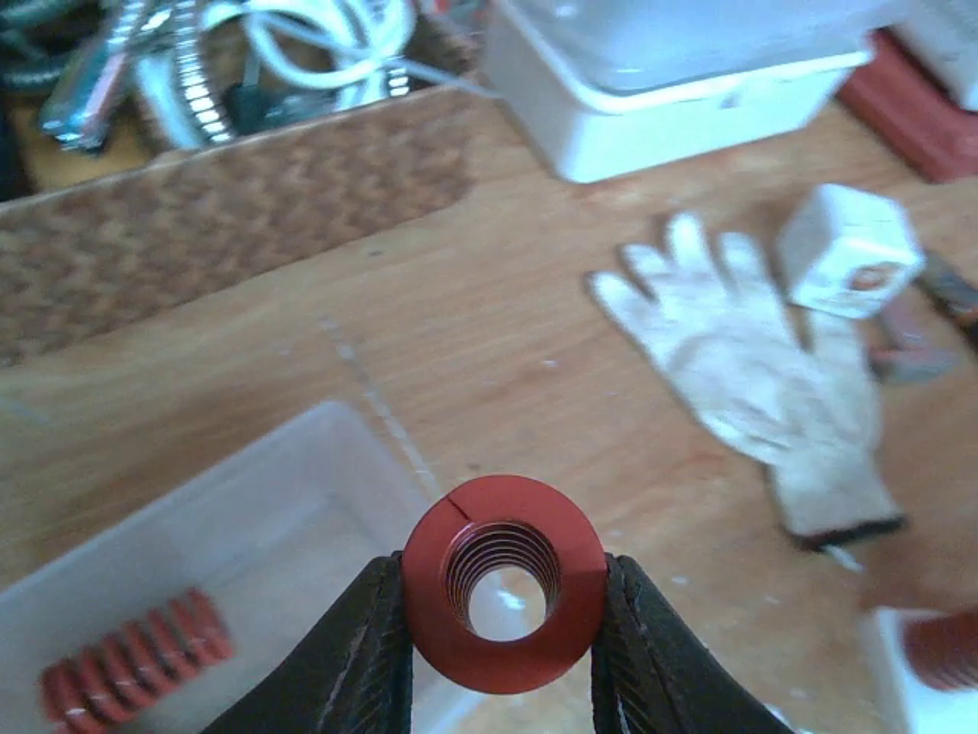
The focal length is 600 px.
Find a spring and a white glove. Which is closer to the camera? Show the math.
Spring: pixel (97, 688), depth ~ 19.0 cm
White glove: pixel (792, 409), depth ~ 33.3 cm
Comparison: 19.0 < 33.3
Answer: spring
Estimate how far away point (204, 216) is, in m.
0.260
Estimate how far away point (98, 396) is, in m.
0.271
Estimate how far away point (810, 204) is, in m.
0.373
